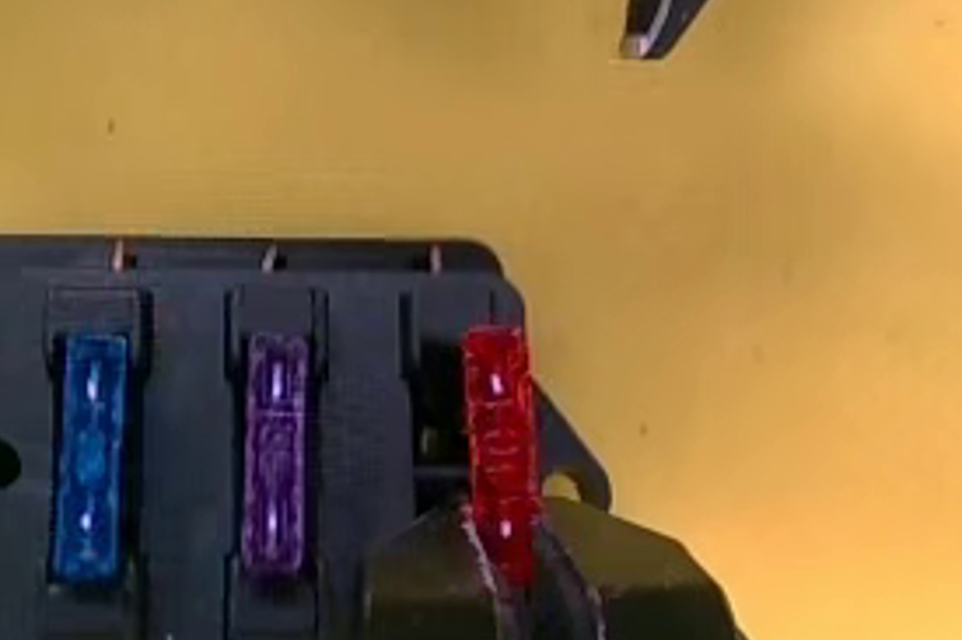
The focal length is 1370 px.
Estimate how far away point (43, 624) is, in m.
0.114
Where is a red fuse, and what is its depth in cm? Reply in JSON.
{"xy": [498, 361], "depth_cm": 11.0}
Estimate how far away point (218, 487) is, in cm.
11.9
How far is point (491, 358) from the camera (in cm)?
11.0
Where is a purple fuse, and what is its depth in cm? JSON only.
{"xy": [271, 543], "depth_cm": 11.4}
